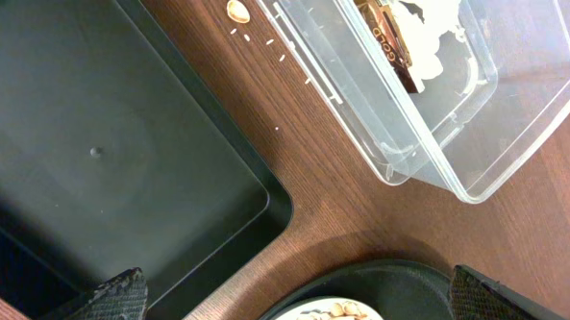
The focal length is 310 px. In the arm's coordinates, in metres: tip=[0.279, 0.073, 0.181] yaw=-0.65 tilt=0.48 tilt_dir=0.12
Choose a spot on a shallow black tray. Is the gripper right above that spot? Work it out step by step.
Shallow black tray: at (136, 185)
Where the gripper would land: (222, 184)
Offset right in the image ≈ -0.067 m
Offset up in the image ≈ 0.003 m
Image right, in the arm's axes = (cos(yaw), sin(yaw)) = (cos(-0.65), sin(-0.65)) = (0.796, -0.605)
Image up, in the arm's axes = (-sin(yaw), cos(yaw)) = (0.605, 0.796)
Move = offset right × image right + offset up × image up = -0.067 × (0.796, -0.605) + 0.003 × (0.605, 0.796) = (-0.052, 0.043) m
Target = tip + move = (0.279, 0.073) + (-0.052, 0.043) = (0.227, 0.116) m
Distance to move = √((-0.052)² + 0.043²) = 0.067 m
Lined up (within 0.02 m)? 0.067 ≥ 0.02, so no
